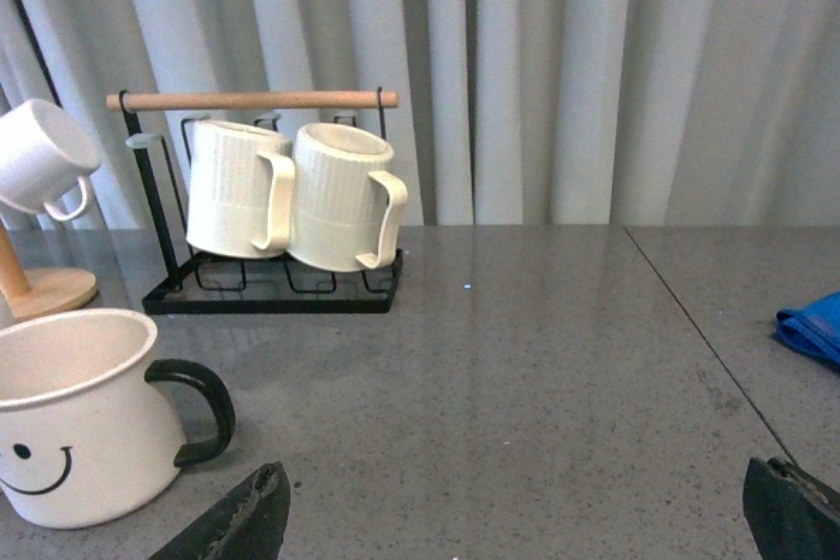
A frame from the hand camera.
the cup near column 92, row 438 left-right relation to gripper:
Left
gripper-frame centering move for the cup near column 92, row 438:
Left by 18.1 cm and down by 10.2 cm
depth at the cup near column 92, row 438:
26.7 cm
